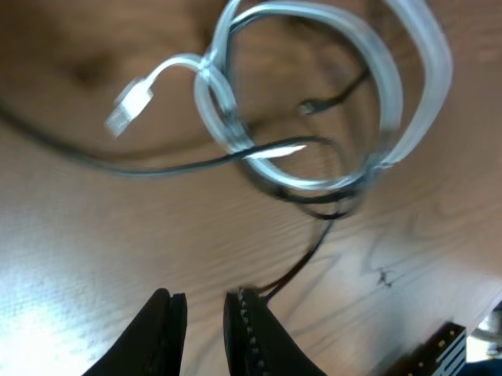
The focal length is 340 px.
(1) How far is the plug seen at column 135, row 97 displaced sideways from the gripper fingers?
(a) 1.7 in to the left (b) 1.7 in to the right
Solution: (a)
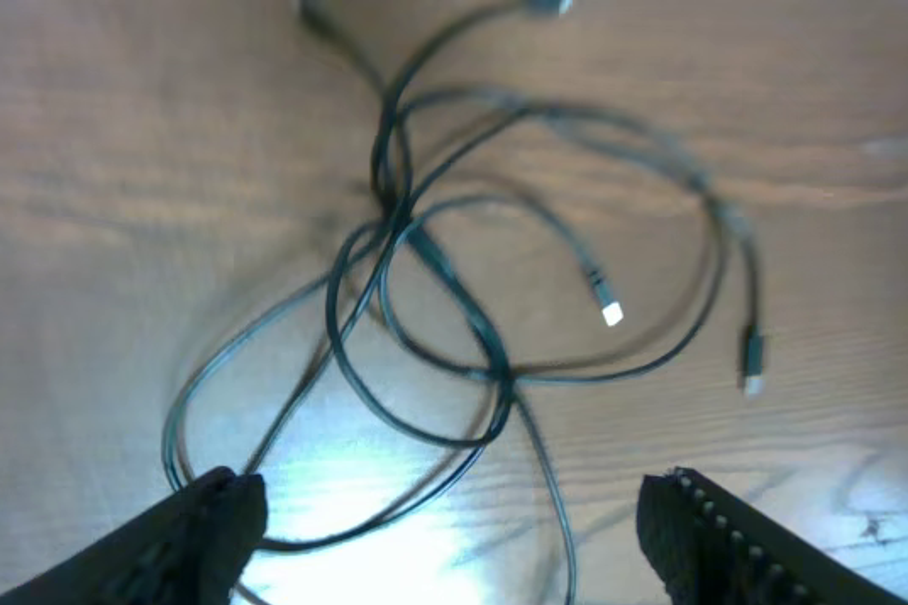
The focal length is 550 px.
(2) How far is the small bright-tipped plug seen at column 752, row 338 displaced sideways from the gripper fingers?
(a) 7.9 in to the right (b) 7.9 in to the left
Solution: (a)
